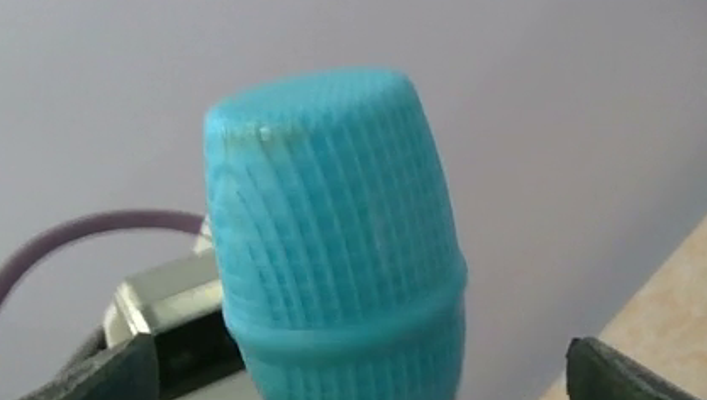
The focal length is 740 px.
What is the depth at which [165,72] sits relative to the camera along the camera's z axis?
0.679 meters

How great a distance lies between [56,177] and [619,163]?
579 millimetres

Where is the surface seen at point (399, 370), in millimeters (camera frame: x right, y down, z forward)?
(8, 30, 125)

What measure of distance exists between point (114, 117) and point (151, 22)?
91mm

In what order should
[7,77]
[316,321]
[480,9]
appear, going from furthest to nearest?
1. [480,9]
2. [7,77]
3. [316,321]

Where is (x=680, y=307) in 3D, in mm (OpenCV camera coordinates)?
(329, 108, 716)

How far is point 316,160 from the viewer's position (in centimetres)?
11.5

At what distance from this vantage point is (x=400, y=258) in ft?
0.398

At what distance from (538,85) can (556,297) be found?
0.772 feet

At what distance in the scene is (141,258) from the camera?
0.698 metres

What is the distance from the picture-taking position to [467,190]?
0.767 m

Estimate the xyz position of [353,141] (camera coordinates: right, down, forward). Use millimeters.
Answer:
(0, -9, 117)

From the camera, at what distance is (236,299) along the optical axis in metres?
0.125

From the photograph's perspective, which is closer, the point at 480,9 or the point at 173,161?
the point at 173,161

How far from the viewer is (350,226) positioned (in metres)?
0.117

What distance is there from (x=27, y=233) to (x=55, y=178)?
55 mm

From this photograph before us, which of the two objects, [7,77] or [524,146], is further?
[524,146]

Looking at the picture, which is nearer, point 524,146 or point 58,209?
point 58,209

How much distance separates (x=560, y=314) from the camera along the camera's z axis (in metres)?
0.816

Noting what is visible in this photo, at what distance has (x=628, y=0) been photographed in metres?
0.782

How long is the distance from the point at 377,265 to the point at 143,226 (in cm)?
60.7

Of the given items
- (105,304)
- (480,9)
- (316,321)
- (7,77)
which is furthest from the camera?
(480,9)

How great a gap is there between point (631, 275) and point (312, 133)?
794 millimetres
